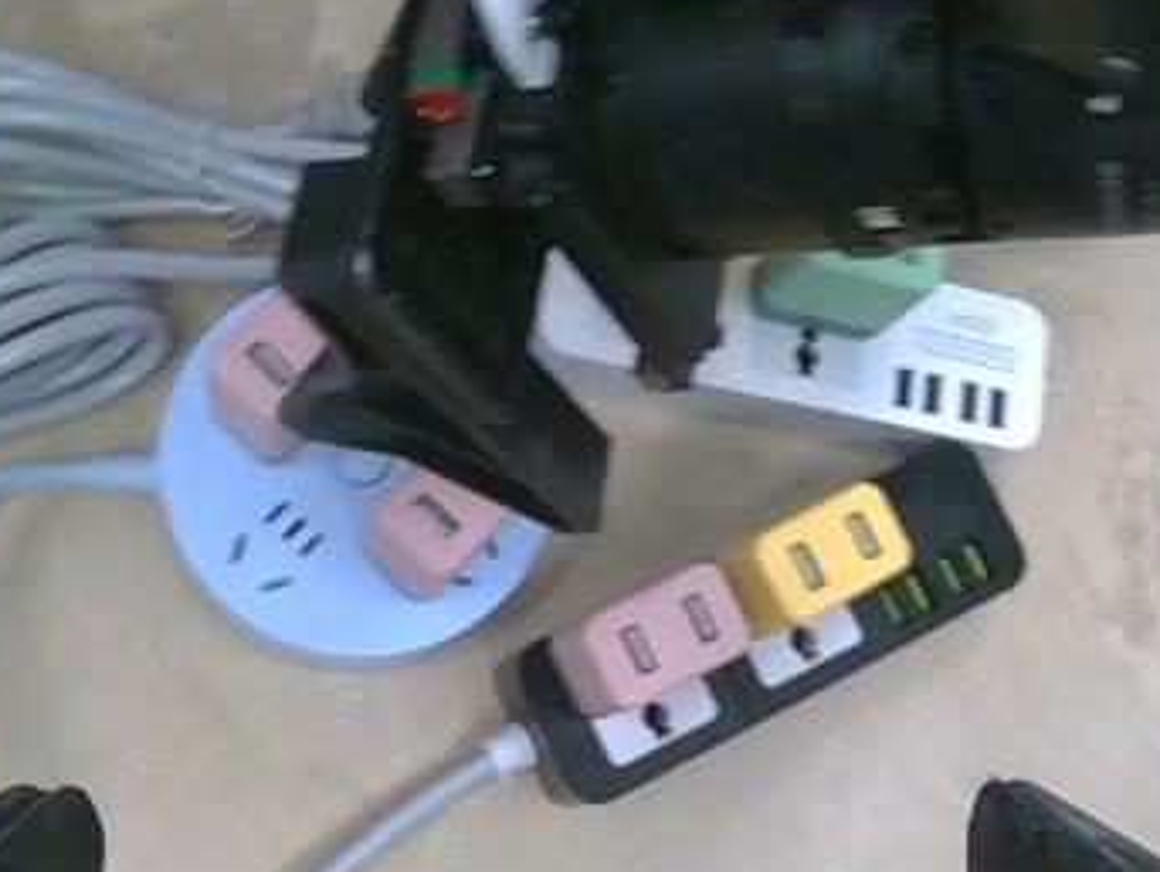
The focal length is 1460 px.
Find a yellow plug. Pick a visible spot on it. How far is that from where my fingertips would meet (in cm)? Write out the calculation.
Where the fingertips would meet: at (525, 821), depth ~ 14.8 cm
Yellow plug: at (825, 558), depth ~ 37.8 cm
Forward = object depth - fingertip depth = 37.8 - 14.8 = 23.0 cm
Right of the fingertips ~ 6.6 cm
Down from the fingertips ~ -2.9 cm
Straight-line distance = sqrt(forward**2 + right**2 + down**2) = sqrt(23.0**2 + 6.6**2 + (-2.9)**2) = 24.1 cm
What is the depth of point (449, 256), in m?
0.229
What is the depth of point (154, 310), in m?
0.391
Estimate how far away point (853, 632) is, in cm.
42.4
